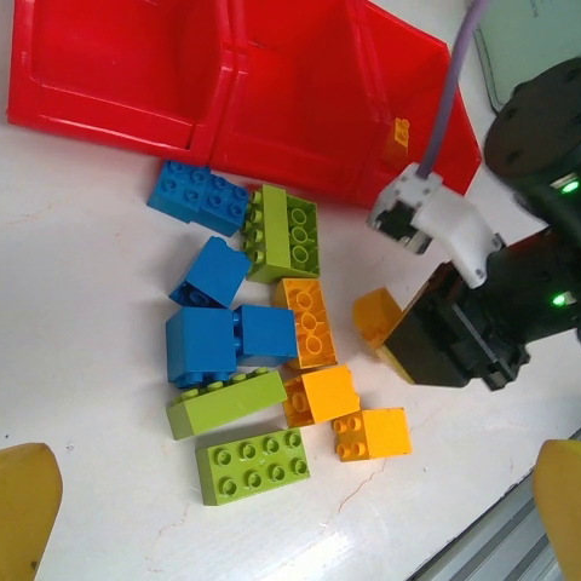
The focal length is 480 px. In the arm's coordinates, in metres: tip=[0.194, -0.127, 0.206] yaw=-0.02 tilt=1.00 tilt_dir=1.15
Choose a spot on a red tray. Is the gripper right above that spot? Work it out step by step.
Red tray: at (124, 73)
Where the gripper would land: (98, 496)
Offset right in the picture ≈ -0.029 m (as if seen from straight overhead; perspective puts the point's pixel right of the landing spot)
Offset up in the picture ≈ 0.284 m
Picture right, in the arm's axes = (cos(yaw), sin(yaw)) = (cos(-0.02), sin(-0.02)) = (1.000, -0.020)
Picture up, in the arm's axes = (-sin(yaw), cos(yaw)) = (0.020, 1.000)
Move = offset right · picture right + offset up · picture up = -0.029 · (1.000, -0.020) + 0.284 · (0.020, 1.000) = (-0.023, 0.285) m
Goal = tip + move = (0.194, -0.127) + (-0.023, 0.285) = (0.171, 0.158) m
Length of the move = √((-0.023)² + 0.285²) = 0.286 m
Lined up (within 0.02 m)? 0.286 ≥ 0.02, so no
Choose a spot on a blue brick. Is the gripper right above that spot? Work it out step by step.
Blue brick: at (218, 271)
Where the gripper would land: (98, 496)
Offset right in the picture ≈ 0.044 m
Offset up in the picture ≈ 0.128 m
Picture right, in the arm's axes = (cos(yaw), sin(yaw)) = (cos(-0.02), sin(-0.02)) = (1.000, -0.020)
Picture up, in the arm's axes = (-sin(yaw), cos(yaw)) = (0.020, 1.000)
Move = offset right · picture right + offset up · picture up = 0.044 · (1.000, -0.020) + 0.128 · (0.020, 1.000) = (0.047, 0.127) m
Goal = tip + move = (0.194, -0.127) + (0.047, 0.127) = (0.241, 0.000) m
Length of the move = √(0.047² + 0.127²) = 0.135 m
Lined up (within 0.02 m)? 0.135 ≥ 0.02, so no
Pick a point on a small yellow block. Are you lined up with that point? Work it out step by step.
Small yellow block: at (368, 435)
Where the gripper would land: (98, 496)
Offset right in the picture ≈ 0.157 m
Offset up in the picture ≈ 0.039 m
Picture right, in the arm's axes = (cos(yaw), sin(yaw)) = (cos(-0.02), sin(-0.02)) = (1.000, -0.020)
Picture up, in the arm's axes = (-sin(yaw), cos(yaw)) = (0.020, 1.000)
Move = offset right · picture right + offset up · picture up = 0.157 · (1.000, -0.020) + 0.039 · (0.020, 1.000) = (0.158, 0.036) m
Goal = tip + move = (0.194, -0.127) + (0.158, 0.036) = (0.352, -0.091) m
Length of the move = √(0.158² + 0.036²) = 0.162 m
Lined up (within 0.02 m)? 0.162 ≥ 0.02, so no
